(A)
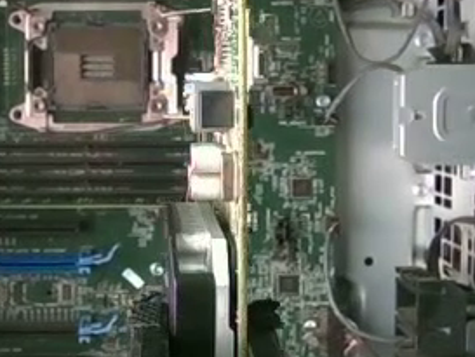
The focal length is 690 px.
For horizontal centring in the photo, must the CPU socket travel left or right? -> right
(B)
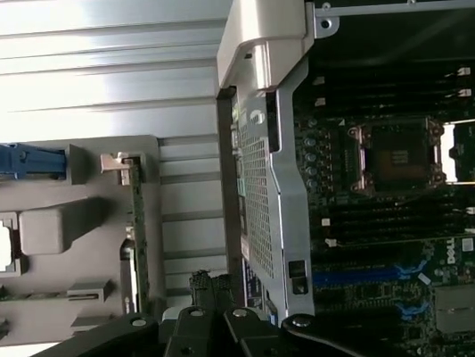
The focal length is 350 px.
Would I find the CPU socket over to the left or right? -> right
